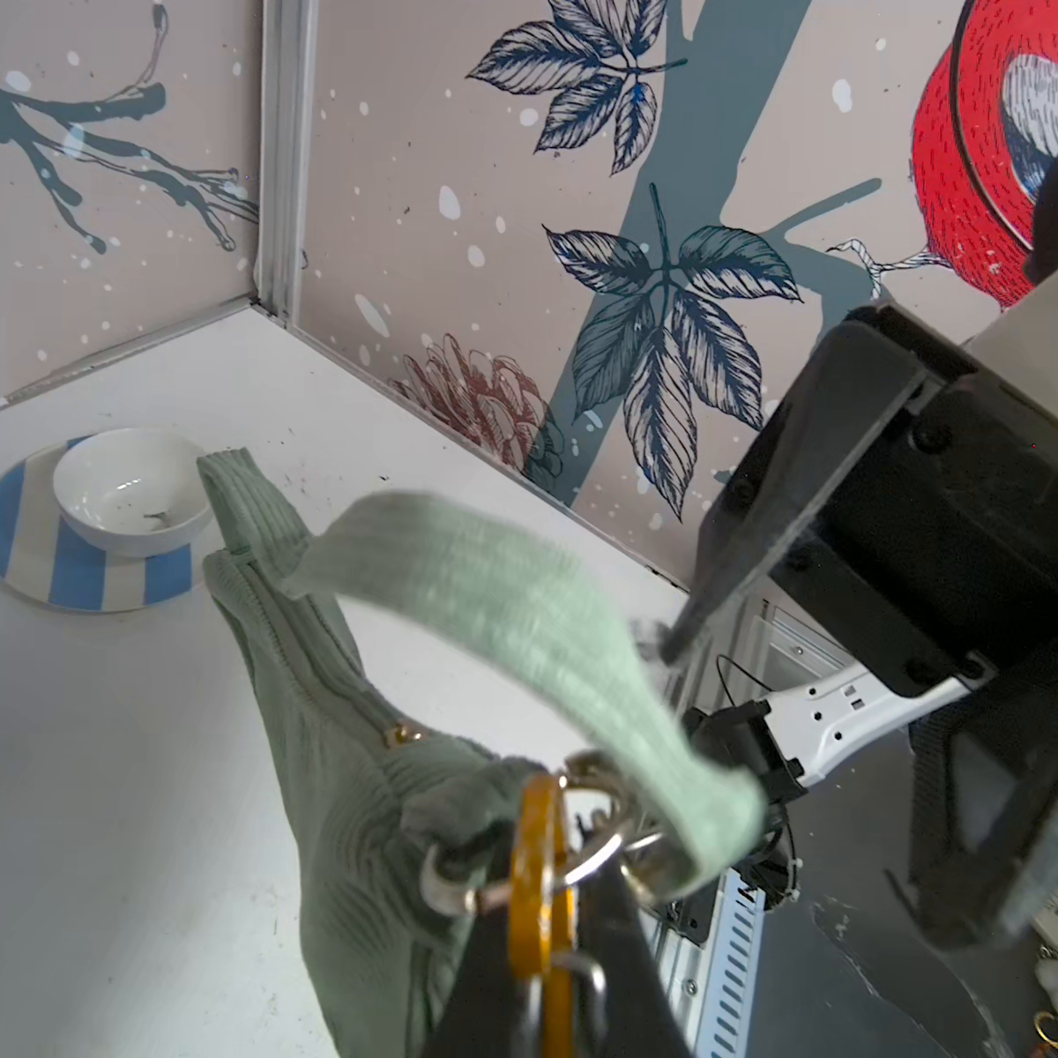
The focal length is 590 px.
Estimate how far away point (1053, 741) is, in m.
0.10
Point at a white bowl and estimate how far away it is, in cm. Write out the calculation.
Position in the image: (126, 479)
Endpoints: (123, 428), (139, 557)
Apparent size = sqrt((139 - 123)^2 + (557 - 428)^2) = 130 px
True size: about 11.6 cm
Depth = focal length * true size / apparent size = 590 * 11.6 / 130 = 52.6 cm
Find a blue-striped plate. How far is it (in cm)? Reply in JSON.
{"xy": [44, 560], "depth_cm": 50.0}
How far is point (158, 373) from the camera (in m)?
0.69
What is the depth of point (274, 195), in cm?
77.5
